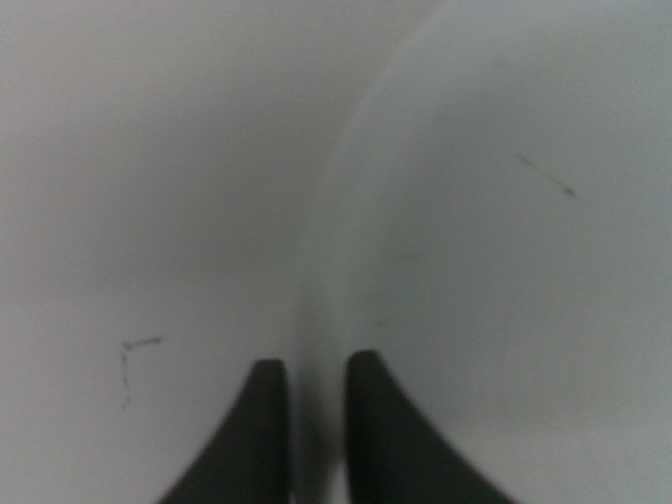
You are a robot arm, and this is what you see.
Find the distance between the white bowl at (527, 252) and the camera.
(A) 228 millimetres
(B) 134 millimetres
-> B
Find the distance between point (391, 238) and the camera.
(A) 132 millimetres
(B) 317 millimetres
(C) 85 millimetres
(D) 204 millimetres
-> A
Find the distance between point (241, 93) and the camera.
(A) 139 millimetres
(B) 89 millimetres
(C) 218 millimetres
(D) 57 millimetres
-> A
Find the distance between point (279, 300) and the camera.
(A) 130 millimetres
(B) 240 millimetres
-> A
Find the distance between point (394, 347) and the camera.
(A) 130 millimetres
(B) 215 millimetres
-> A
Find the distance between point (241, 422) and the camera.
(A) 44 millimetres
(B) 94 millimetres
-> B
